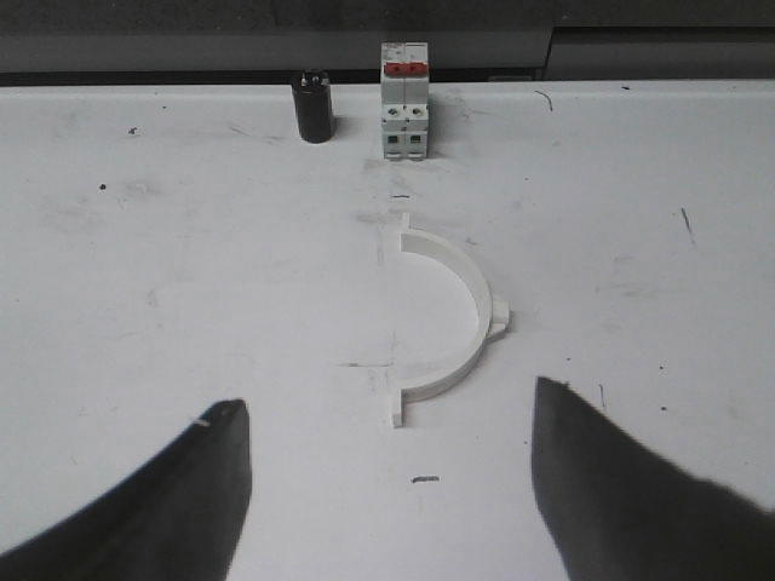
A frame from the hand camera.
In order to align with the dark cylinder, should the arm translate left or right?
left
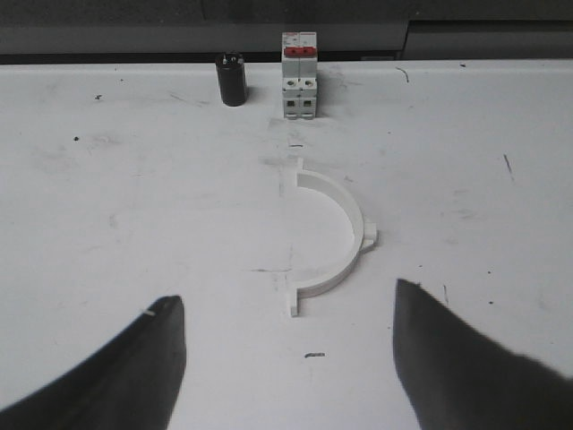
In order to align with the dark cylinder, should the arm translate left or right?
left
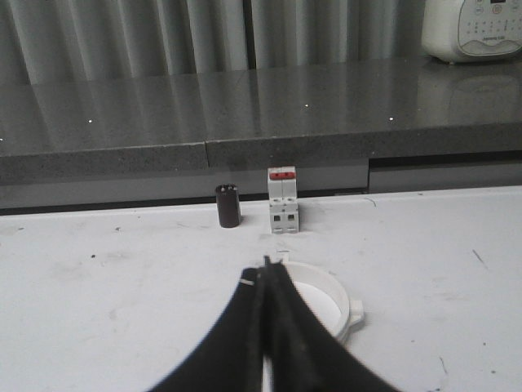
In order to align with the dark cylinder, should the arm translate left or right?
left
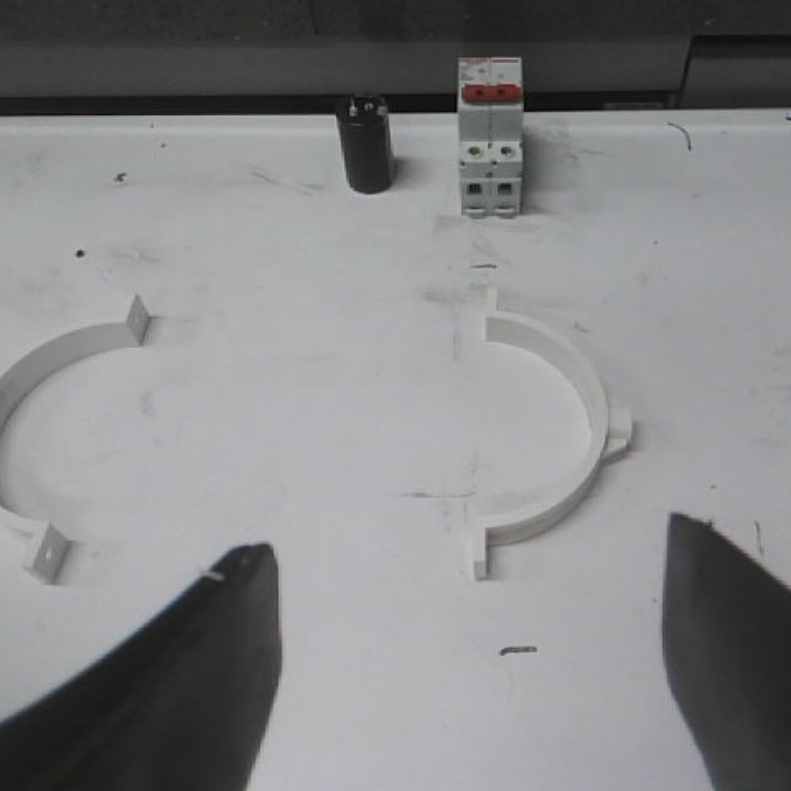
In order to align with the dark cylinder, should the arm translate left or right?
left
